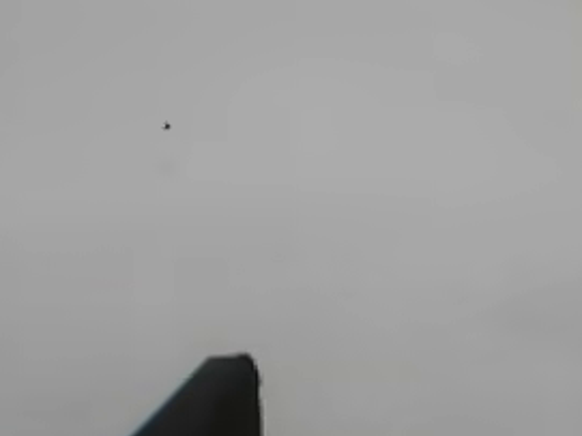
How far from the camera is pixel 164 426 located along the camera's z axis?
0.343 ft

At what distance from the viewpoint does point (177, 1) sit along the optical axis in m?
0.490

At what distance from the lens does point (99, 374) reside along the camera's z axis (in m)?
0.406

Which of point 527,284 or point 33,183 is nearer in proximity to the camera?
point 527,284

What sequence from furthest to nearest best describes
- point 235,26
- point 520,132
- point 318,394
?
point 235,26
point 520,132
point 318,394

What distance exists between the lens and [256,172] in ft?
1.439

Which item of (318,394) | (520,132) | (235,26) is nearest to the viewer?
(318,394)

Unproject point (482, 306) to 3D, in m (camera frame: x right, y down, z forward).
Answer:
(0.069, 0.032, 0.396)

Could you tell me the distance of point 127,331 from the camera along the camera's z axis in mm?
413

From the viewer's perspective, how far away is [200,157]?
446mm

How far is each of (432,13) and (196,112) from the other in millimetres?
108

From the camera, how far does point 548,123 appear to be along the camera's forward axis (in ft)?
1.417

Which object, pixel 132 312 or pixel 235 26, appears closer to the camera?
pixel 132 312

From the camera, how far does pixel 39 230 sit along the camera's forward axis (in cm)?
44.0

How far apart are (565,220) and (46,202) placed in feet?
0.655

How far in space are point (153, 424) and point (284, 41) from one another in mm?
376

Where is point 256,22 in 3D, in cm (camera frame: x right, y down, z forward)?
(-1.4, -8.4, 47.8)

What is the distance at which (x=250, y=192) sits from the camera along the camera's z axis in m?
0.434

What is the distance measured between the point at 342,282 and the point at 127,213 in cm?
8.9

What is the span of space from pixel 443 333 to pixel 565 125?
0.102m

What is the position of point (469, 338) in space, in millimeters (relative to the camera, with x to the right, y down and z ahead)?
(63, 43, 391)

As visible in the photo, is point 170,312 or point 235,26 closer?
point 170,312

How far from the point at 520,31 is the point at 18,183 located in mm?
212
